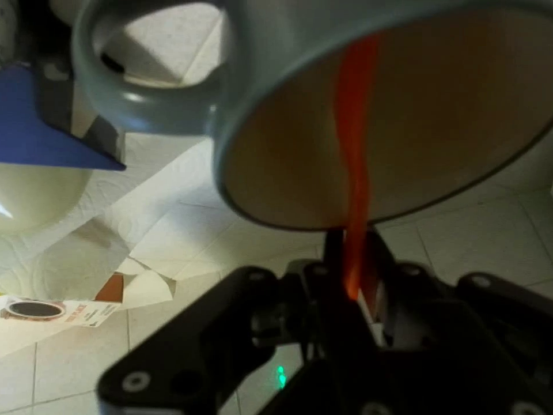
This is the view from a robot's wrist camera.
Which is farther out, the point at (538, 251) or the point at (156, 33)? Return JSON. -> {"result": "point at (538, 251)"}
please estimate depth for the point at (356, 272)
(in inches) Return JSON. -> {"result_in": 5.4}
Work out how far the point at (252, 399) is from the camera's viewpoint. (in inches) Return JSON. -> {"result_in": 4.4}
I want the one farther from the camera, the point at (478, 172) or the point at (186, 65). Return JSON. -> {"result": "point at (186, 65)"}
What depth does the camera see the point at (116, 244) at in inches? Return JSON. -> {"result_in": 12.6}
